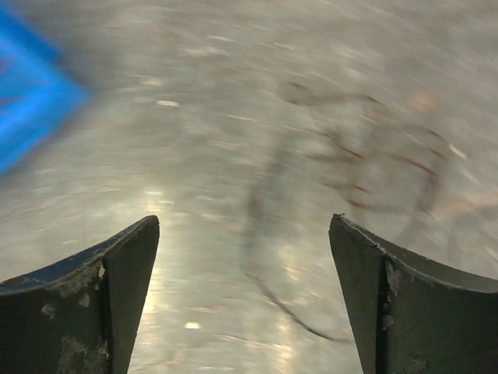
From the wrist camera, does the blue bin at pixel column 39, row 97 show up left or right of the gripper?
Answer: left
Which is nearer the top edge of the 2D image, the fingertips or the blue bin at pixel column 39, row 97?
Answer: the blue bin at pixel column 39, row 97
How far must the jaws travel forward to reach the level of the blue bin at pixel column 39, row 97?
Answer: 12.2 cm
